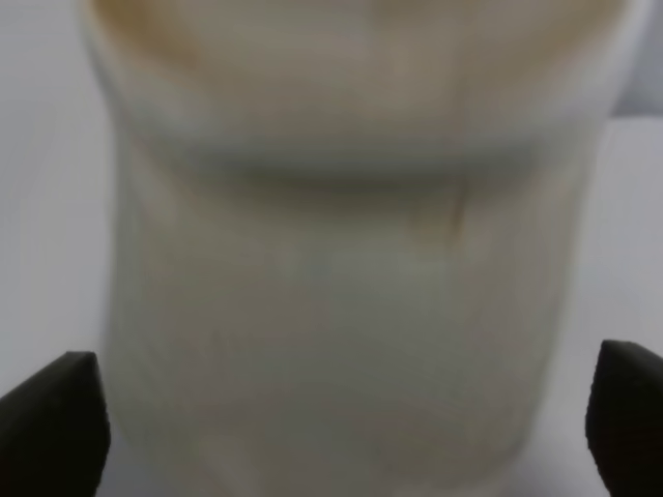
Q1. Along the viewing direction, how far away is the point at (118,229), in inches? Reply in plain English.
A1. The point at (118,229) lies at roughly 8.2 inches from the camera.

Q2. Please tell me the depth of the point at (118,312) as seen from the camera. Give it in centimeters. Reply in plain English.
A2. The point at (118,312) sits 18.5 centimeters from the camera.

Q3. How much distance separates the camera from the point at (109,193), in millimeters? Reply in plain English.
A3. The point at (109,193) sits 220 millimeters from the camera.

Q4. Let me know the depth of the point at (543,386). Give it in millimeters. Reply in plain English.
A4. The depth of the point at (543,386) is 167 millimeters.

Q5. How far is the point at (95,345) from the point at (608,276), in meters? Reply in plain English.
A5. The 3D distance between the point at (95,345) and the point at (608,276) comes to 0.151 meters.

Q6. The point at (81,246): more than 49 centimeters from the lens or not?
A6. Nope

